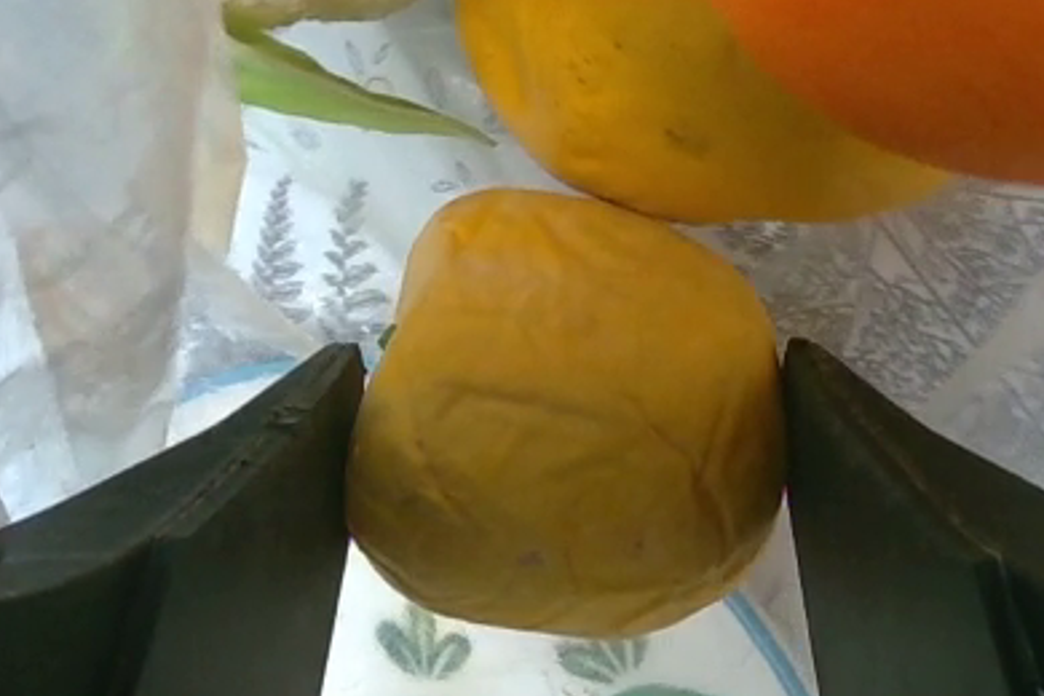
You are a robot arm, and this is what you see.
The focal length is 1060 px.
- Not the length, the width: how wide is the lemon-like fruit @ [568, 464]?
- About 5.3 cm, judging by the image.
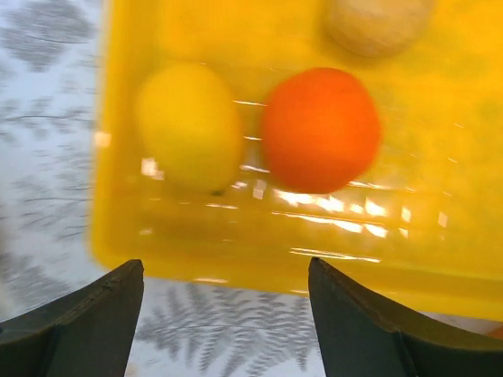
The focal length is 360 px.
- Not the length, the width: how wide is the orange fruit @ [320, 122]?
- About 6.8 cm, judging by the image.
